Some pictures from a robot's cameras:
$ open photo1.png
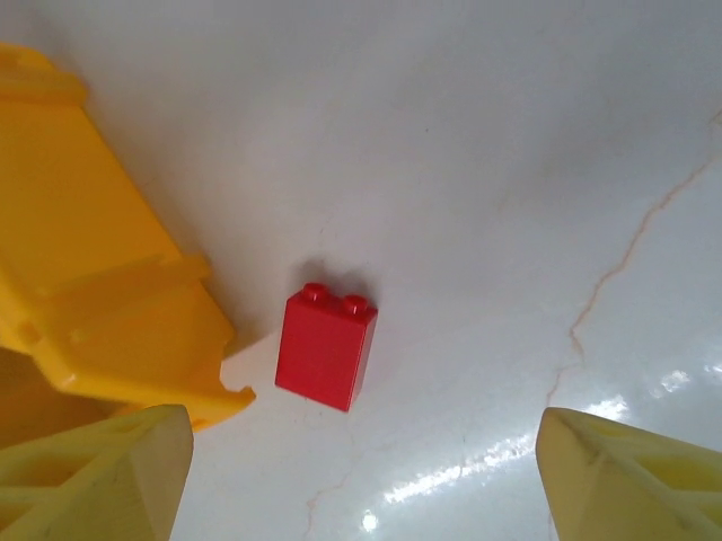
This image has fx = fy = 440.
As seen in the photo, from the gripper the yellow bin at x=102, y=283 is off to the left.
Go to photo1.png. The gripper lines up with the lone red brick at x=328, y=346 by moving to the left.
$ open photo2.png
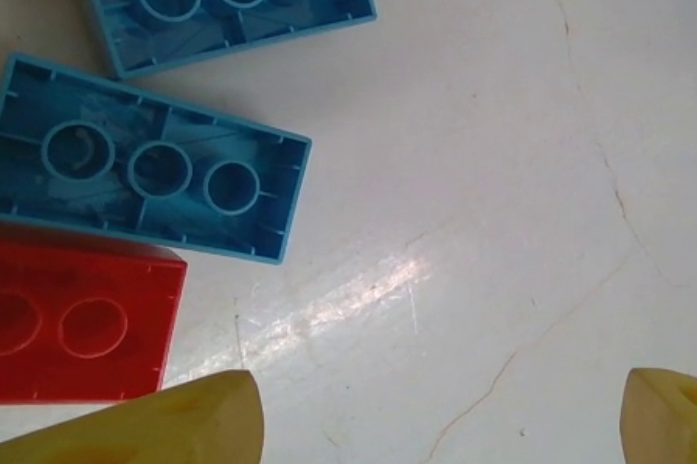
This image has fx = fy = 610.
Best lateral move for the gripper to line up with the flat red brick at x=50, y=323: left.
